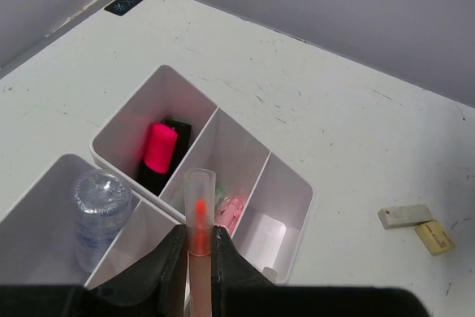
Query: Left or right of the gripper: the small beige rectangular block located at (415, 214)?
Result: Easy: right.
Query: What is the remaining forward travel for the fingers to reach the small beige rectangular block located at (415, 214)?
Result: 0.120 meters forward.
